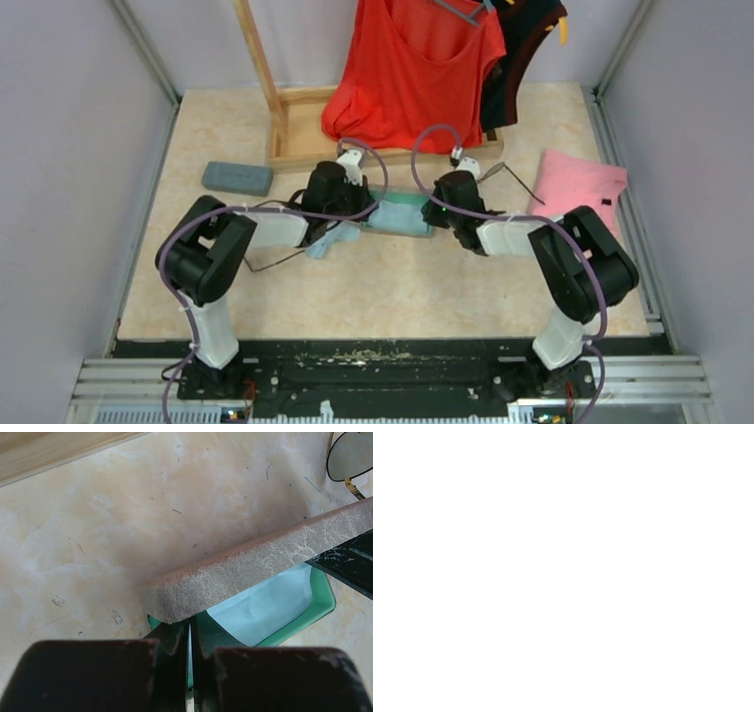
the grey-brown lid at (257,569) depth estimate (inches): 3.9
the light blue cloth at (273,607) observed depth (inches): 7.7
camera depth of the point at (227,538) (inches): 7.5
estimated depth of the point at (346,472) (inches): 8.7
